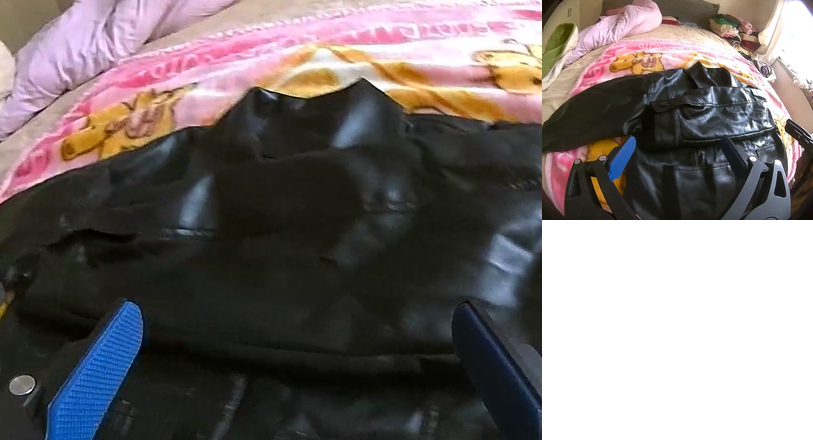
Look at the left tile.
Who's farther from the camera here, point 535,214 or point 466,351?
point 535,214
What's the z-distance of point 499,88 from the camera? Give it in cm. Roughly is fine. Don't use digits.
thirty-four centimetres
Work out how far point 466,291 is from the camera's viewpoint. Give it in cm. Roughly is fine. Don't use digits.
nineteen centimetres
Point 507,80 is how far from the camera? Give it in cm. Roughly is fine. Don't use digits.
thirty-five centimetres
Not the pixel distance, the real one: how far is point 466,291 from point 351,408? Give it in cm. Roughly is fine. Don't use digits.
nine centimetres
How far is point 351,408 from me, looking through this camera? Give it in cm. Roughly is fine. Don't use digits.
eighteen centimetres
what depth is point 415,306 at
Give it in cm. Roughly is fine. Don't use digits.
nineteen centimetres
